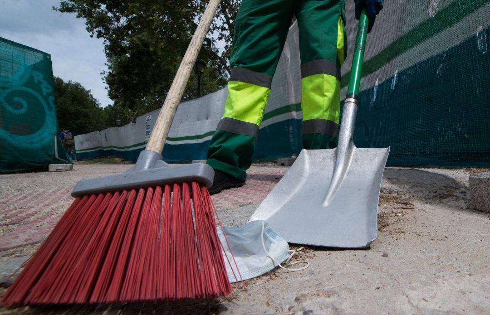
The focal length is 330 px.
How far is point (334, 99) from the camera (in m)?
1.076
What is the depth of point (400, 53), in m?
1.477
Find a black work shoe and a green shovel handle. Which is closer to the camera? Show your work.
Black work shoe: at (224, 182), depth ≈ 110.1 cm
Green shovel handle: at (358, 56), depth ≈ 99.6 cm
Compare the depths: 99.6 < 110.1
Closer: green shovel handle
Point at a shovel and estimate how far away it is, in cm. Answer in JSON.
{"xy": [331, 183], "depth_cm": 80.6}
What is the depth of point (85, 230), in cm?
54.6
